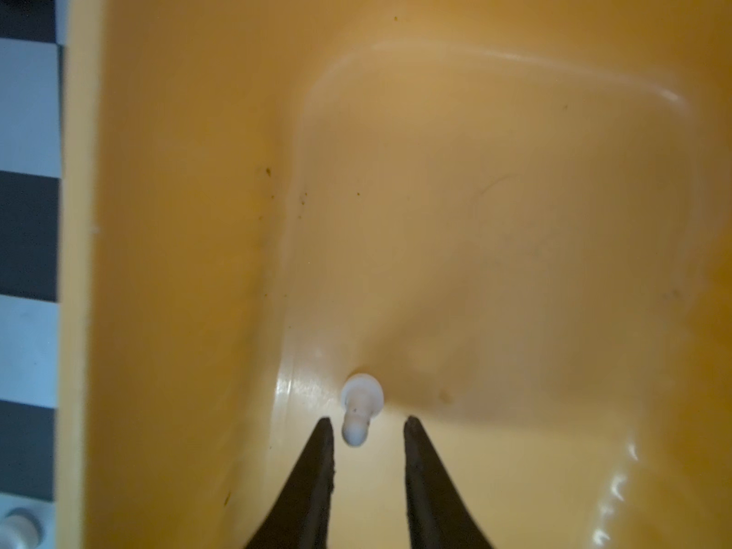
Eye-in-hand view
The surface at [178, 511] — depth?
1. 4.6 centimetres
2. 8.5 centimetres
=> 2.
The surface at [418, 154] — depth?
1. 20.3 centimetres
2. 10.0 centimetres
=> 2.
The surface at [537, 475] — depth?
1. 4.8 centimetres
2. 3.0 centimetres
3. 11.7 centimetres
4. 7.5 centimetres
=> 3.
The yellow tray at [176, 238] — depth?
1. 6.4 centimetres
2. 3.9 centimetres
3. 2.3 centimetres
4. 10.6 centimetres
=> 1.
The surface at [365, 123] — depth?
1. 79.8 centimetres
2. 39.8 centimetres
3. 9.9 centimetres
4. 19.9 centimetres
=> 3.
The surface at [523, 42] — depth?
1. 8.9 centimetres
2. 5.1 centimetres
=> 1.
